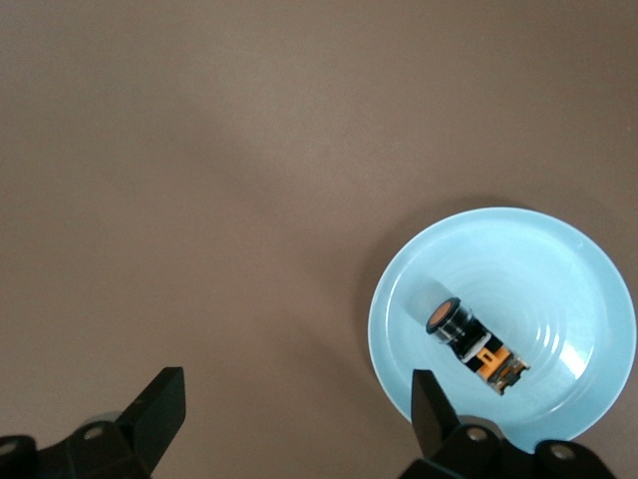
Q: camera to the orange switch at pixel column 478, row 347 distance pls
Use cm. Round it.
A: 26
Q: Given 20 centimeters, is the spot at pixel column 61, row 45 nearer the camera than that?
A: no
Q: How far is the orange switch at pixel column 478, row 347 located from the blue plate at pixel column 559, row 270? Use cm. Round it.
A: 9
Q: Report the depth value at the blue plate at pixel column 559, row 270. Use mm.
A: 285
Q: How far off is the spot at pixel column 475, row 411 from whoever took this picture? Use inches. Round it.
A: 12
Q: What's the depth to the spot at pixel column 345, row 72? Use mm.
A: 305
